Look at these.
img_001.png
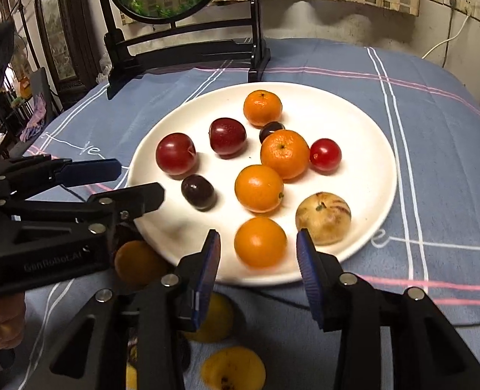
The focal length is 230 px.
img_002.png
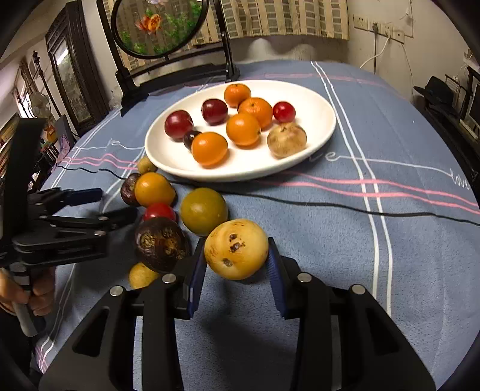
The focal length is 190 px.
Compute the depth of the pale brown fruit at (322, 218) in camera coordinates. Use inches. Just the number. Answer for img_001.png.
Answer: 5.8
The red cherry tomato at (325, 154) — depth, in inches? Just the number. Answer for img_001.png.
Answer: 7.6
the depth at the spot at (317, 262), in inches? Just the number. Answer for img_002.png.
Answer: 4.7
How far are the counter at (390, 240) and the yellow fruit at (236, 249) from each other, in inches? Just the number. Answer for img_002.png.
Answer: 4.9
